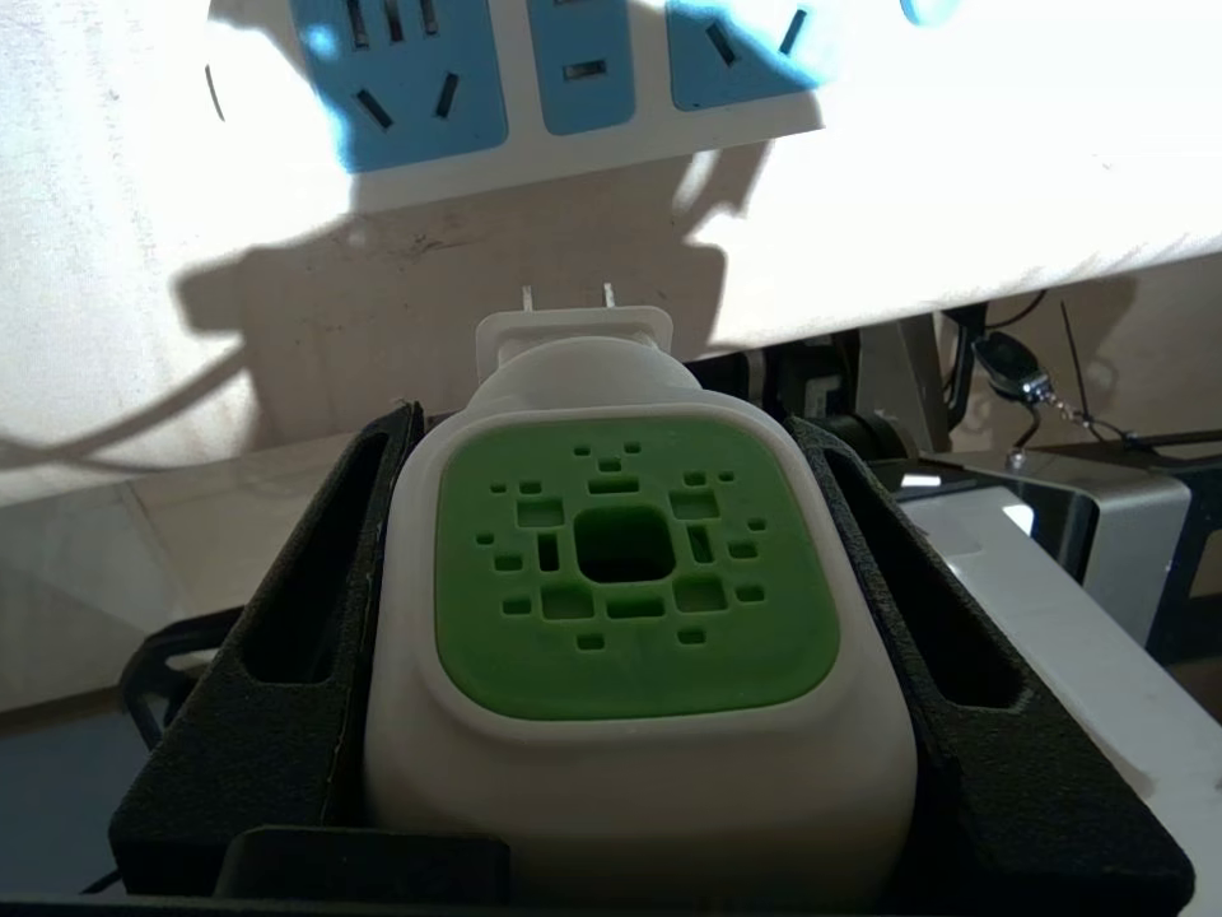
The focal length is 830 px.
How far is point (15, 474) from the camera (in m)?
0.218
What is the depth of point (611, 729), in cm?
6.7
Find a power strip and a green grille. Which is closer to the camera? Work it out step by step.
Power strip: at (396, 99), depth ≈ 15.7 cm
Green grille: at (634, 603), depth ≈ 7.6 cm
Depths: 7.6 < 15.7
Closer to the camera: green grille
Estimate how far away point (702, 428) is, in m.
0.090
